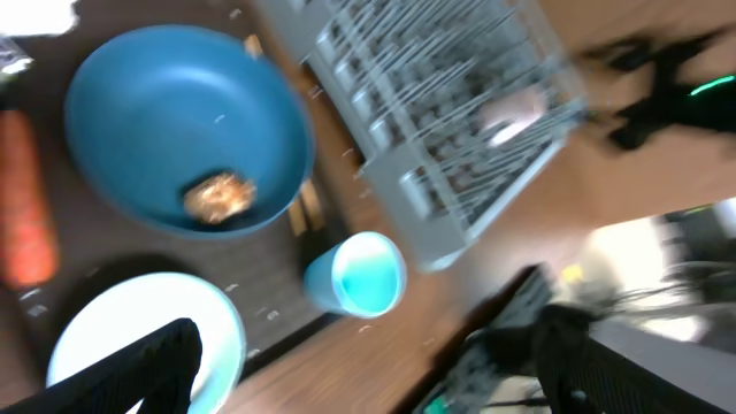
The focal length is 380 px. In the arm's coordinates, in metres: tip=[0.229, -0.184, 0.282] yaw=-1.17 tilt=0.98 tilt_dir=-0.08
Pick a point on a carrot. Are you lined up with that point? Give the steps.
Carrot: pixel (29, 251)
Going straight down, the gripper lands at: (178, 345)
Offset right in the picture ≈ -0.110 m
Offset up in the picture ≈ 0.060 m
Picture right, in the arm's axes = (cos(yaw), sin(yaw)) = (cos(-1.17), sin(-1.17)) = (0.390, -0.921)
Picture up, in the arm's axes = (-sin(yaw), cos(yaw)) = (0.921, 0.390)
Move = offset right × picture right + offset up × picture up = -0.110 × (0.390, -0.921) + 0.060 × (0.921, 0.390) = (0.012, 0.125) m
Goal = tip + move = (0.229, -0.184) + (0.012, 0.125) = (0.241, -0.059) m
Distance to move = √(0.012² + 0.125²) = 0.126 m
Lined up (within 0.02 m)? 0.126 ≥ 0.02, so no
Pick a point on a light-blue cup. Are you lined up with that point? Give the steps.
Light-blue cup: pixel (357, 275)
Going straight down, the gripper lands at: (178, 345)
Offset right in the picture ≈ 0.157 m
Offset up in the picture ≈ 0.074 m
Picture right, in the arm's axes = (cos(yaw), sin(yaw)) = (cos(-1.17), sin(-1.17)) = (0.390, -0.921)
Picture up, in the arm's axes = (-sin(yaw), cos(yaw)) = (0.921, 0.390)
Move = offset right × picture right + offset up × picture up = 0.157 × (0.390, -0.921) + 0.074 × (0.921, 0.390) = (0.129, -0.116) m
Goal = tip + move = (0.229, -0.184) + (0.129, -0.116) = (0.358, -0.300) m
Distance to move = √(0.129² + (-0.116)²) = 0.173 m
Lined up (within 0.02 m)? 0.173 ≥ 0.02, so no
